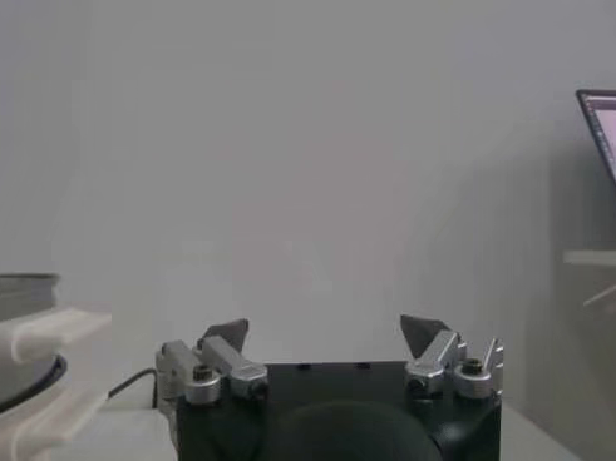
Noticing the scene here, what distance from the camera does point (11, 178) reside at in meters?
0.635

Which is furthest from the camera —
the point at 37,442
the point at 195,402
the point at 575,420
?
the point at 575,420

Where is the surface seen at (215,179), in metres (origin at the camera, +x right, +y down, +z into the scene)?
(-0.144, -0.078, 0.645)

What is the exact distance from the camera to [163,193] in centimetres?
64.4

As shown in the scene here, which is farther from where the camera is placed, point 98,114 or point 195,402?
point 98,114

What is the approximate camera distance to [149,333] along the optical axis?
0.620 metres

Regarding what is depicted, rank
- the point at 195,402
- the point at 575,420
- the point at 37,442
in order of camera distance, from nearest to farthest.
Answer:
1. the point at 195,402
2. the point at 37,442
3. the point at 575,420

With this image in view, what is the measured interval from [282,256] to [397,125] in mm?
269

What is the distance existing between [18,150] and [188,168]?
10.25 inches

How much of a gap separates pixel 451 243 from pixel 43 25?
2.347 ft

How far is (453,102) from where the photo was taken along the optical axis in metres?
0.649

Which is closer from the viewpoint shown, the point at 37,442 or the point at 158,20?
the point at 37,442

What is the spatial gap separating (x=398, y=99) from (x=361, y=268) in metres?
0.270

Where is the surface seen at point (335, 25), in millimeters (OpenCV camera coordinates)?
(43, -320, 648)

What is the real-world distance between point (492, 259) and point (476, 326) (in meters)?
0.107

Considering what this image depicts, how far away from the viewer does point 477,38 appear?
0.655 metres

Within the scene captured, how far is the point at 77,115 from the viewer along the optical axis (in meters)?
0.642

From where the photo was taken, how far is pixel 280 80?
646mm

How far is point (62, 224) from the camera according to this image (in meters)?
0.636

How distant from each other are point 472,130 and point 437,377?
0.581 metres

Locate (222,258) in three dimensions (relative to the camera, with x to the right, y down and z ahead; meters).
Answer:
(-0.131, 0.044, 0.640)

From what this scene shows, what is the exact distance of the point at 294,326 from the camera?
62.6cm
